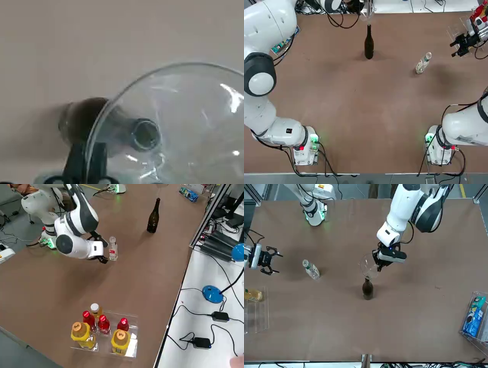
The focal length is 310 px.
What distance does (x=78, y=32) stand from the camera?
0.553 meters

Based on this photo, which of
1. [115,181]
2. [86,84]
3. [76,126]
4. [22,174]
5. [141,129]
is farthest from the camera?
[86,84]

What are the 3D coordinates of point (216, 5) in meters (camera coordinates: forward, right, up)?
(0.646, 0.202, 0.184)

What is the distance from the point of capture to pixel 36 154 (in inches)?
20.41

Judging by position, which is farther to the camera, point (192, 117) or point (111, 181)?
point (192, 117)

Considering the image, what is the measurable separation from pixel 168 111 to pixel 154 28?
0.433m

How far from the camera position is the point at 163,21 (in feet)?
1.986

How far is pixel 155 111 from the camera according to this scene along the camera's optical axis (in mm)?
187

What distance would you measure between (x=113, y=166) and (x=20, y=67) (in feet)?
1.305

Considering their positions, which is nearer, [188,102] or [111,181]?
[111,181]

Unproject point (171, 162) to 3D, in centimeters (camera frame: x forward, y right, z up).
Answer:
(19.4, 3.0, -4.2)

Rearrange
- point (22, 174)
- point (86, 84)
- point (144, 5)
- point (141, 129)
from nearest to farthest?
point (141, 129), point (22, 174), point (86, 84), point (144, 5)

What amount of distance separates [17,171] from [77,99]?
15.5cm

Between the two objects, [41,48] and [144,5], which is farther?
[144,5]

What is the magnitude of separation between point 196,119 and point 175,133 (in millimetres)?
16

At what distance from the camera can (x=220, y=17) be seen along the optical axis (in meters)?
0.647

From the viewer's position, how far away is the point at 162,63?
0.597 m

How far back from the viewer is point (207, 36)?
2.078ft

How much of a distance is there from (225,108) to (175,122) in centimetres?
3.2

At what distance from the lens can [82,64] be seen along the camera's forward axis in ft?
1.810

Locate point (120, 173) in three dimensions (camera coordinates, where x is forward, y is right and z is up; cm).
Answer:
(17.1, -0.1, -4.4)

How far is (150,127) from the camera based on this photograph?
7.23 inches

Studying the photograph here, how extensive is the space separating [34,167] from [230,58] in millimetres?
439
